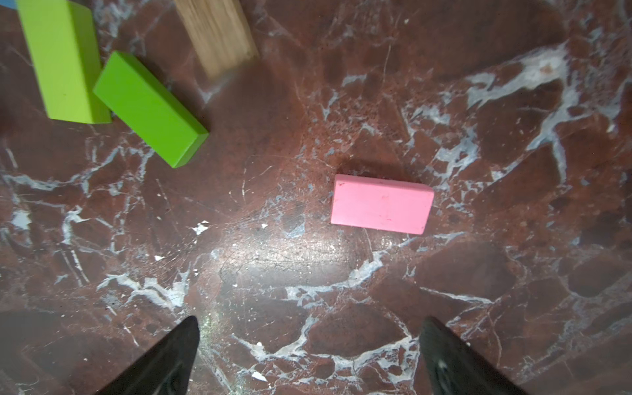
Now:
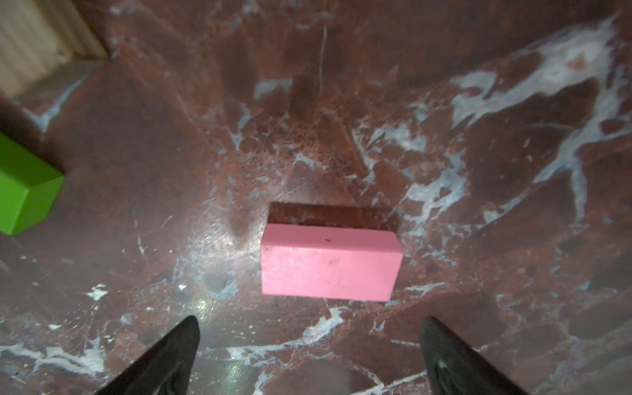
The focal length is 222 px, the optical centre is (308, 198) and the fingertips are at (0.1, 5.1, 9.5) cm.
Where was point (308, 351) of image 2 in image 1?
[350, 295]
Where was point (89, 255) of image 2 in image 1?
[205, 195]
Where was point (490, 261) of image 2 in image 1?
[499, 214]
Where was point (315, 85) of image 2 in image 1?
[380, 79]
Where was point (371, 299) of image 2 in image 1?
[409, 231]
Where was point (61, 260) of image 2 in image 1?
[184, 198]
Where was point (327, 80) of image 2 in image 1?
[388, 76]
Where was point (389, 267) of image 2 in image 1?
[423, 205]
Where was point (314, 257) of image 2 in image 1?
[372, 192]
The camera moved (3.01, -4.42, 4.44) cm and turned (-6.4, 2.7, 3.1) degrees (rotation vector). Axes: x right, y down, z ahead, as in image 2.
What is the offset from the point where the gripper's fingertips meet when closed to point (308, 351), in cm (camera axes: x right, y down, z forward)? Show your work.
Same point in image 1: (350, 295)
Lens distortion: small
With the camera's turn undone = (350, 295) rotated by (6.4, -2.7, -3.1) degrees = (342, 264)
Shift in y = 264 - 351 = -87 px
Pixels from centre = 264 - 198 = 66 px
Depth = (focal length · move down - pixels from centre · move ahead) / shift = (222 · (-4.42) - 66 · 4.44) / (-87) = (-981.24 - 293.04) / (-87) = -1274.28 / (-87) = 14.6 cm
Right of the camera ≈ 0.0 cm
Down from the camera ≈ 9.4 cm
From the fingertips = (right, down, depth) - fingertips = (0.0, 9.4, 14.6) - (0.1, 5.1, 9.5) = (-0.1, 4.3, 5.1) cm
Between the fingers? no
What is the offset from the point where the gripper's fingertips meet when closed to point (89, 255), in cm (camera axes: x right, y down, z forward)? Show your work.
Same point in image 1: (205, 195)
Lens distortion: small
With the camera's turn undone = (205, 195) rotated by (6.4, -2.7, -3.1) degrees = (191, 176)
Shift in x = 191 - 89 = 102 px
Pixels from centre = 191 - 308 = -117 px
Depth = (focal length · move right - pixels from centre · move ahead) / shift = (222 · 3.01 - (-117) · 4.44) / 102 = (668.22 - (-519.48)) / 102 = 1187.7 / 102 = 11.6 cm
Right of the camera ≈ -11.5 cm
Down from the camera ≈ 2.8 cm
From the fingertips = (right, down, depth) - fingertips = (-11.5, 2.8, 11.6) - (0.1, 5.1, 9.5) = (-11.6, -2.3, 2.1) cm
Between the fingers? no
